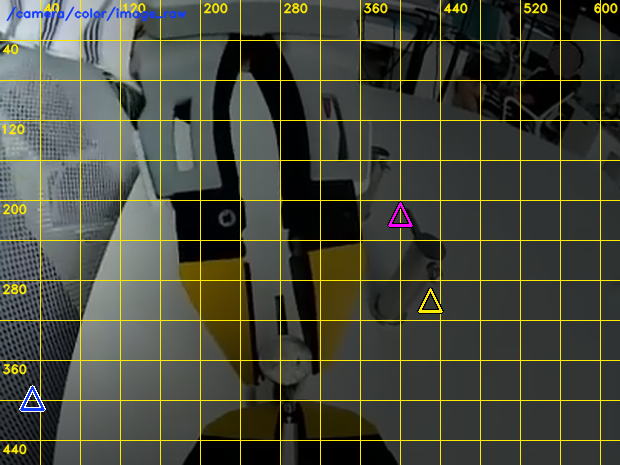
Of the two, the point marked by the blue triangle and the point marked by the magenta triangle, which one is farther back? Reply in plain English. It's the point marked by the magenta triangle.
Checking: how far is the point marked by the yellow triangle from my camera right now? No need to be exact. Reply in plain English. Depth: 9 inches.
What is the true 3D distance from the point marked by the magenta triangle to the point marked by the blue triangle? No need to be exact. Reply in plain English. Straight line: 13 inches.
